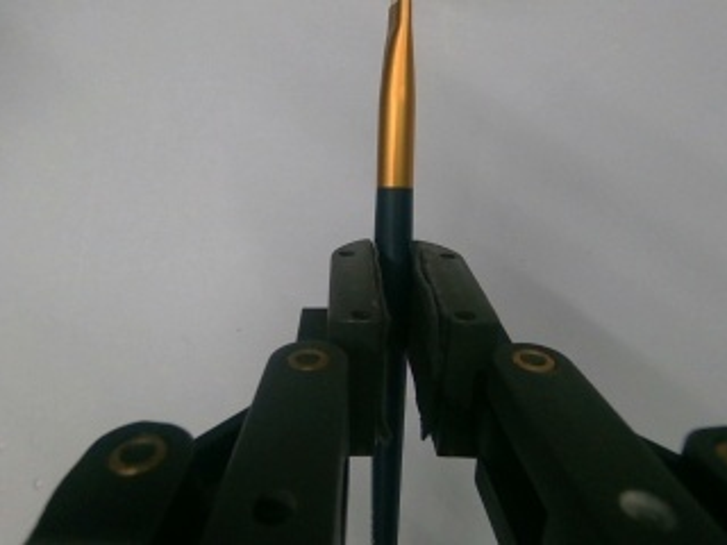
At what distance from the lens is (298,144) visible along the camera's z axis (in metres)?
0.188

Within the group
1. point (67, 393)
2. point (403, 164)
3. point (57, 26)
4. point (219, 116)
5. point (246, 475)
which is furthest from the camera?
point (57, 26)

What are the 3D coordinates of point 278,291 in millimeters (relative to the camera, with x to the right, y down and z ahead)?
(-30, 7, 174)

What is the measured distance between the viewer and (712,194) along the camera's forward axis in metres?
0.155

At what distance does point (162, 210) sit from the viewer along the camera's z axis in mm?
192

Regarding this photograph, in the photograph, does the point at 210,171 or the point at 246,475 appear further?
the point at 210,171

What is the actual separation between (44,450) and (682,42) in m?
0.266

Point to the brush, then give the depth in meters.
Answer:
(396, 112), 0.082 meters

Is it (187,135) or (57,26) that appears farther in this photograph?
(57,26)

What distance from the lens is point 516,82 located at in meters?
0.178

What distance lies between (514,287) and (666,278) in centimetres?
4.5

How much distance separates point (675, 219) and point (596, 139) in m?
0.036

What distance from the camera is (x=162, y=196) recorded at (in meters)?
0.194

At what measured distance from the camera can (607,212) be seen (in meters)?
0.160

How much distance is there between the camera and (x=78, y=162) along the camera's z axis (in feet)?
0.677

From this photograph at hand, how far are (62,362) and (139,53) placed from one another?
0.136 meters

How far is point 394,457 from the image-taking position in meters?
0.094

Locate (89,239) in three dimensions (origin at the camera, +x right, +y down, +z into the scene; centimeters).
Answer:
(-11.0, -1.3, 19.5)
